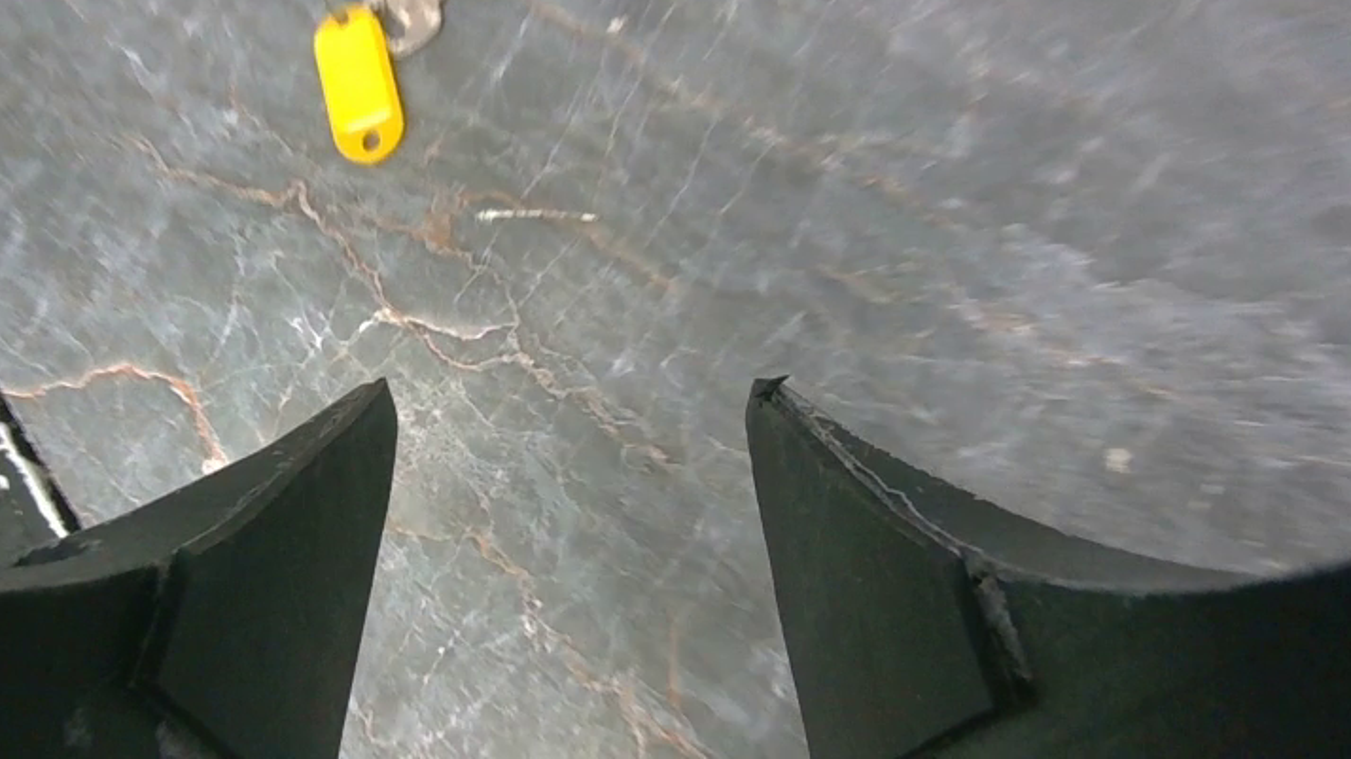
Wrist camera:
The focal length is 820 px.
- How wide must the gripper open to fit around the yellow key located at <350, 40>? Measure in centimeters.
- 2.2 cm
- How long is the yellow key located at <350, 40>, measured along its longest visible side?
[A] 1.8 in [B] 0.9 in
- A
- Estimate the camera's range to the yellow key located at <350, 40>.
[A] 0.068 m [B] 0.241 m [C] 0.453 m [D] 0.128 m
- B
